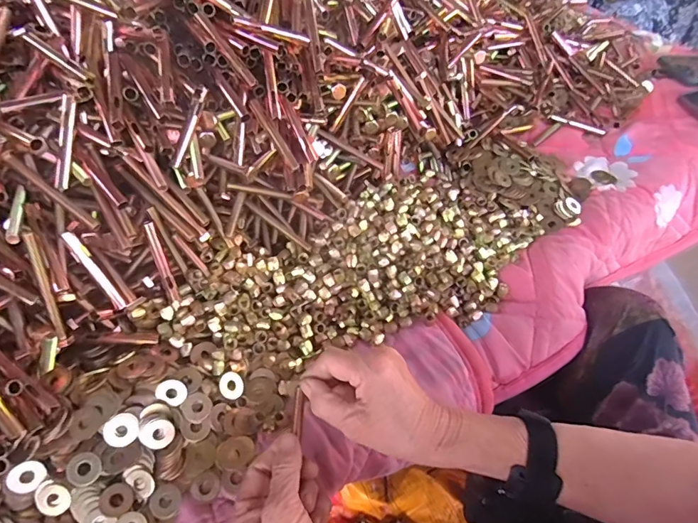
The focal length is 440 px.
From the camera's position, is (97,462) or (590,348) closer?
(97,462)

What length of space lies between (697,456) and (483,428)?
0.471 ft

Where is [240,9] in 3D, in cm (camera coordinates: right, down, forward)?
(-11.1, -25.8, 44.6)

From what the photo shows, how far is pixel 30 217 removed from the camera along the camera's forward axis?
15.02 inches

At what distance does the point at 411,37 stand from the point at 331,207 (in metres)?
0.29

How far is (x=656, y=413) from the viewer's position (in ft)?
1.47

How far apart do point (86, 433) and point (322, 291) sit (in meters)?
0.24

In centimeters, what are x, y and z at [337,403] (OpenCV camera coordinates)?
(-0.9, 11.0, 33.9)

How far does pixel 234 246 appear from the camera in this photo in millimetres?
457

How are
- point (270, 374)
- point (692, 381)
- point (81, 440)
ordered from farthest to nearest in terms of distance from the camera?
1. point (692, 381)
2. point (270, 374)
3. point (81, 440)

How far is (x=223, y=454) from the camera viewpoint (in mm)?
389

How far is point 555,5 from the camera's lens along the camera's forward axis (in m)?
0.85

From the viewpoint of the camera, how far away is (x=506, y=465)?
0.32m

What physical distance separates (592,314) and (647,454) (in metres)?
0.21

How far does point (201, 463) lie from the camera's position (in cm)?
38.1

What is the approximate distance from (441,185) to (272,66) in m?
0.26

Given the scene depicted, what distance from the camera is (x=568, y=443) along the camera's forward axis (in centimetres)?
32.8

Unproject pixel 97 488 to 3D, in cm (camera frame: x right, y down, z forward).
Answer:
(-20.5, 18.5, 35.4)

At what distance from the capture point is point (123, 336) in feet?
1.40

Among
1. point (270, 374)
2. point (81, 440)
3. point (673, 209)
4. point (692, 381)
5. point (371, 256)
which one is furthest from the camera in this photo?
point (692, 381)

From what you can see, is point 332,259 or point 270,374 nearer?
point 270,374

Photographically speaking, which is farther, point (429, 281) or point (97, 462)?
point (429, 281)

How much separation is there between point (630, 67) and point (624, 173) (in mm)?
257
